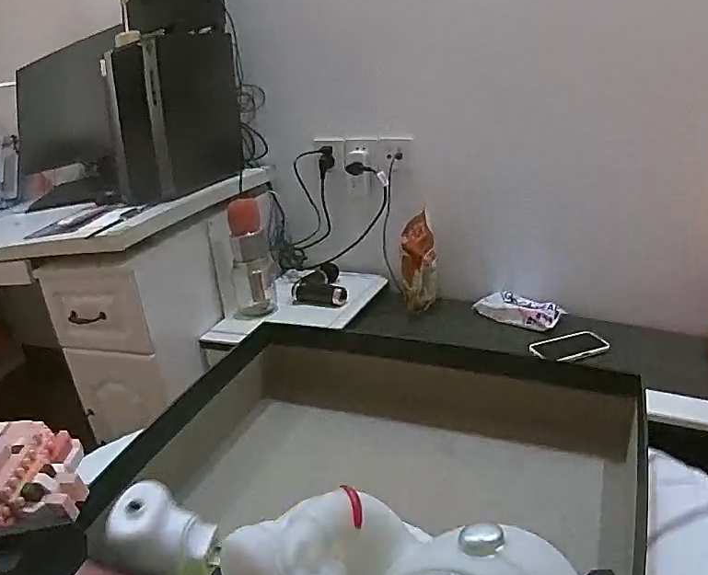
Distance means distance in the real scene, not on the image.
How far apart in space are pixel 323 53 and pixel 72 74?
2.308ft

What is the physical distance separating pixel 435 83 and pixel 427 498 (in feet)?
3.51

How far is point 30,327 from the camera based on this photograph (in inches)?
85.73

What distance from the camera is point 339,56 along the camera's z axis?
4.146 ft

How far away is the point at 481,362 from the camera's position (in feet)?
1.22

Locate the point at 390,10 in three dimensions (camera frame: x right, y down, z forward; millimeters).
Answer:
(65, -635, 1176)

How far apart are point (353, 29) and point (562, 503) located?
118.9cm

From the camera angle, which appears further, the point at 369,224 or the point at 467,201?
the point at 369,224

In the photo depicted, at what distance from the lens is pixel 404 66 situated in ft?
3.99

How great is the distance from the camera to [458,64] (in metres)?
1.17

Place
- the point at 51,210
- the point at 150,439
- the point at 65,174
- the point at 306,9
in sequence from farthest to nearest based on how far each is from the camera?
the point at 65,174 > the point at 51,210 > the point at 306,9 > the point at 150,439

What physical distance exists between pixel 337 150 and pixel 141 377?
2.233 feet

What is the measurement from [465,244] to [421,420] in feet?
3.19

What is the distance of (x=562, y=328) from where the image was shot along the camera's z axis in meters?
1.19

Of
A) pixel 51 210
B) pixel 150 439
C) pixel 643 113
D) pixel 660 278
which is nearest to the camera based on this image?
pixel 150 439

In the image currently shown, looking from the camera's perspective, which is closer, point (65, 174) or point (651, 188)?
point (651, 188)

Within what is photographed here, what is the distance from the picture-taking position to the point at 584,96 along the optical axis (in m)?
1.08

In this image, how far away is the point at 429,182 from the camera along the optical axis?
1295 millimetres

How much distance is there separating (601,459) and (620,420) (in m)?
0.03

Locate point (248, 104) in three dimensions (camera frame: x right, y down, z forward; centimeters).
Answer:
(-27.3, -48.1, 140.0)

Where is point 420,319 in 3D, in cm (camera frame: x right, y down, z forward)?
(14.7, 7.1, 126.1)

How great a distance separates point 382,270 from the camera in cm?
141.3

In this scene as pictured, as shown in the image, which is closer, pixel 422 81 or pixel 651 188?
pixel 651 188
